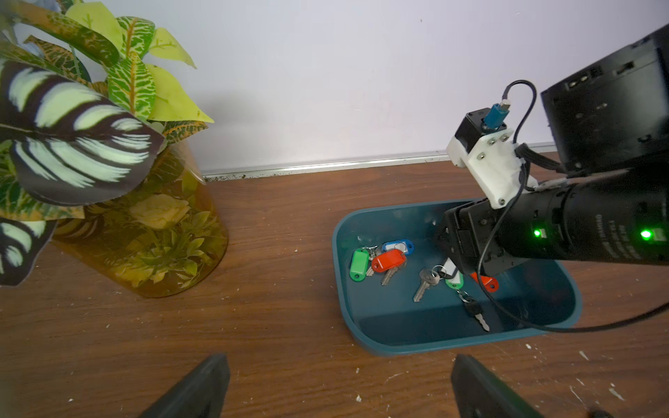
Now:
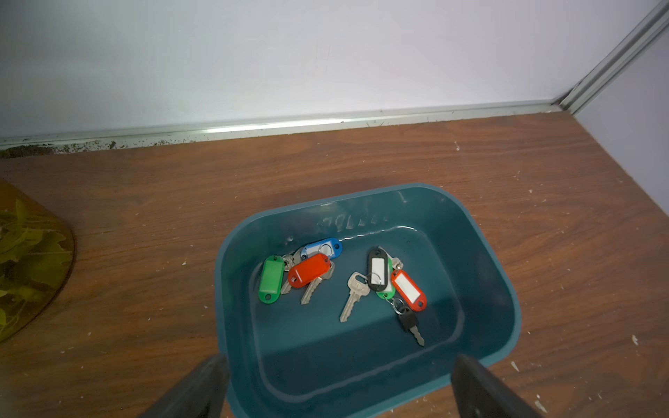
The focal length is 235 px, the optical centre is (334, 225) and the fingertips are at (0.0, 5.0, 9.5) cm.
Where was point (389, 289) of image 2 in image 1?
[457, 280]
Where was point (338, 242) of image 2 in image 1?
[410, 243]
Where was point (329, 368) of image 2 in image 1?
[406, 334]
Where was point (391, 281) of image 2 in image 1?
[459, 273]
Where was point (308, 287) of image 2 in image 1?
[387, 273]
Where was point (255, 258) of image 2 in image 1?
[347, 249]
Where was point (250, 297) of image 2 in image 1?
[344, 275]
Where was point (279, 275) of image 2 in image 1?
[365, 262]
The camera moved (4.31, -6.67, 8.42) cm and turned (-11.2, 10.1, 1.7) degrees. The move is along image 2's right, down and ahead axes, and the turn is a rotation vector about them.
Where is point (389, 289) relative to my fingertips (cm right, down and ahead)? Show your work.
In image 1: (457, 280)
Lens distortion: small
With the camera's turn undone = (457, 280) rotated by (11.2, -10.1, -1.7) degrees = (407, 228)
Disparity in y = 228 − 289 = -61 px
Pixels from centre = 228 − 225 = 3 px
Depth = (focal length × move down − pixels from centre × move ahead) / disparity = (235 × (-6.67) − 3 × 8.42) / (-61) = (-1567.45 − 25.26) / (-61) = -1592.71 / (-61) = 26.1 cm
Right of the camera ≈ 6.1 cm
Down from the camera ≈ 6.7 cm
From the fingertips = (right, down, depth) − fingertips = (6.1, 6.7, 26.1) − (0.0, 5.0, 9.5) = (6.1, 1.7, 16.6) cm
Between the fingers? no
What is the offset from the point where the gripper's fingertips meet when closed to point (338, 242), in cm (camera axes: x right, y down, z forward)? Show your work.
In image 1: (410, 243)
Lens distortion: small
With the camera's turn undone = (410, 243) rotated by (11.2, -10.1, -1.7) degrees = (366, 195)
Disparity in y = 195 − 242 = -47 px
Pixels from centre = 195 − 225 = -30 px
Depth = (focal length × move down − pixels from centre × move ahead) / disparity = (235 × (-6.67) − (-30) × 8.42) / (-47) = (-1567.45 − (-252.6)) / (-47) = -1314.85 / (-47) = 28.0 cm
Right of the camera = (x − centre x) × depth / focal length = (338 − 334) × 28.0 / 235 = 0.5 cm
Down from the camera = (y − centre y) × depth / focal length = (242 − 225) × 28.0 / 235 = 2.0 cm
From the fingertips = (right, down, depth) − fingertips = (0.5, 2.0, 28.0) − (0.0, 5.0, 9.5) = (0.5, -3.0, 18.5) cm
Between the fingers? no
